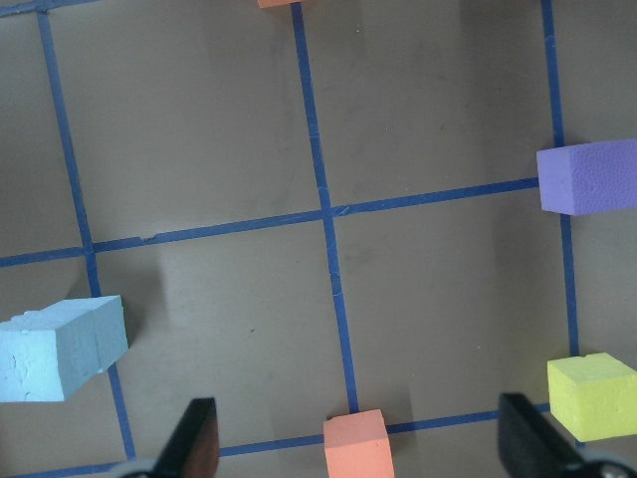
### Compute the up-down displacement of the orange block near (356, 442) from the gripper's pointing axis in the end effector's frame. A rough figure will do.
16 centimeters down

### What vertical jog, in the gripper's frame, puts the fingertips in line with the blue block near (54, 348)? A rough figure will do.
5 centimeters down

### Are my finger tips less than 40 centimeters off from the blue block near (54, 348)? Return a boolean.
True

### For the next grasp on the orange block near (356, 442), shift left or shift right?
Right

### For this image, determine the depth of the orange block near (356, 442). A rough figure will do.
Approx. 43 centimeters

